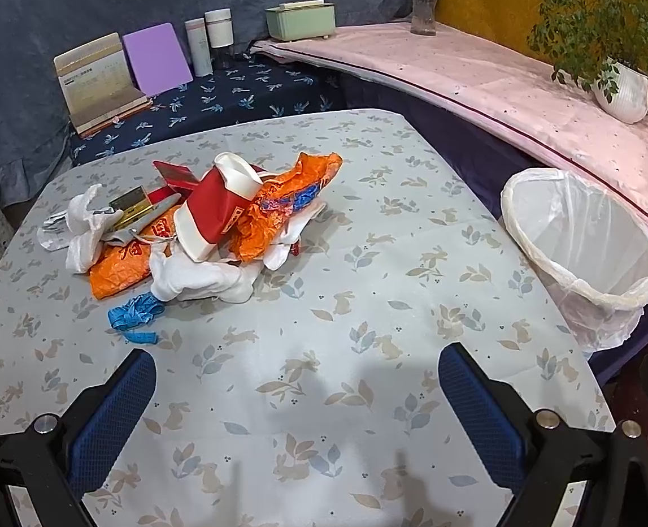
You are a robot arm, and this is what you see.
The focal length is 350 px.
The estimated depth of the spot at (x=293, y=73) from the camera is 86.4 centimeters.
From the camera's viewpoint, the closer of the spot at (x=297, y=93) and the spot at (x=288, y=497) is the spot at (x=288, y=497).
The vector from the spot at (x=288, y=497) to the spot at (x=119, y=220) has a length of 34.0 centimeters.
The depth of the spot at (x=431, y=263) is 32.3 centimeters.
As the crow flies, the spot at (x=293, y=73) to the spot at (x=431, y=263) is 77.6 centimeters.
